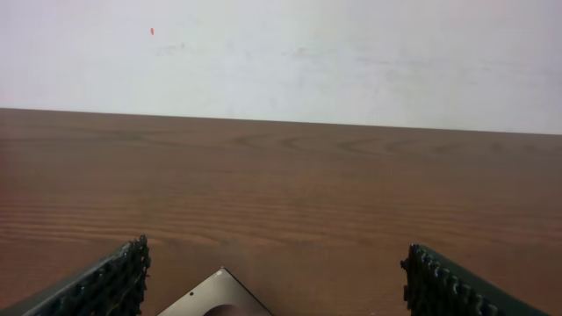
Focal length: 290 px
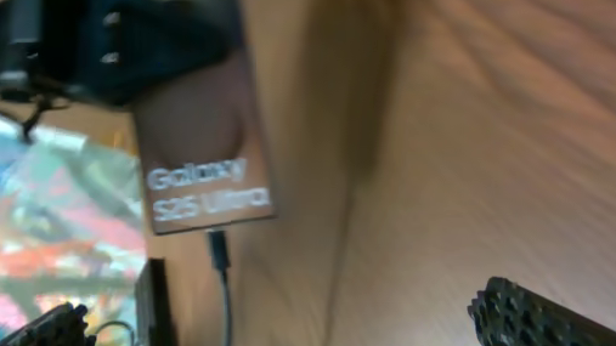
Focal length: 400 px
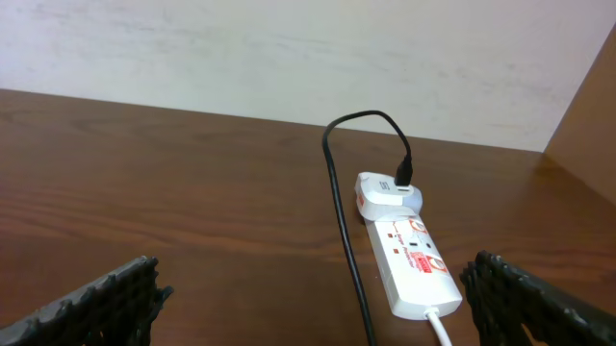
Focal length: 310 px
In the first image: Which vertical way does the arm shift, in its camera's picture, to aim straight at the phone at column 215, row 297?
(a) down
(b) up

a

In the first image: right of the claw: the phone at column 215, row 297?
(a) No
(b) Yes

a

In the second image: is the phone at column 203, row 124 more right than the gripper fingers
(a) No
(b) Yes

a

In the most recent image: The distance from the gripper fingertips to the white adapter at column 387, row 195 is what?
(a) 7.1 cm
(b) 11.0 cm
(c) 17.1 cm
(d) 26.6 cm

d

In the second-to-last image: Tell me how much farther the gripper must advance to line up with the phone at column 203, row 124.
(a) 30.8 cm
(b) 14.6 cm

b

